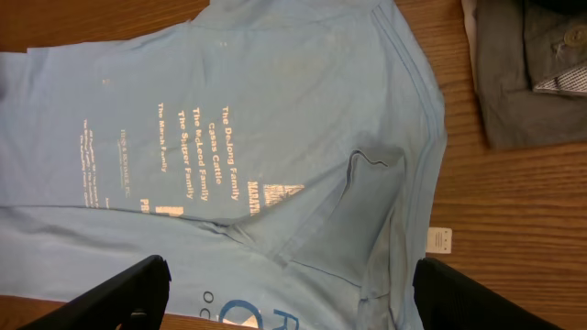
Question: For the grey garment at [530, 118], give the up-or-down offset from the gripper's boresight in the wrist image.
Answer: About 0.005 m up.

Question: whats the distance gripper tips -> the small white tag
Answer: Estimated at 0.262 m.

Question: How far is it, along the gripper's heading, from the fingertips to the light blue T-shirt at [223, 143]?
Answer: Approximately 0.262 m.

Question: Is the grey garment at [530, 118] still farther away than 0.07 m along the line the tool tip is pointing? Write 1 for yes and 0 for no.
Answer: 1

Question: teleop check: sideways distance from claw to the grey garment at [530, 118]?
Answer: Roughly 0.193 m to the right.

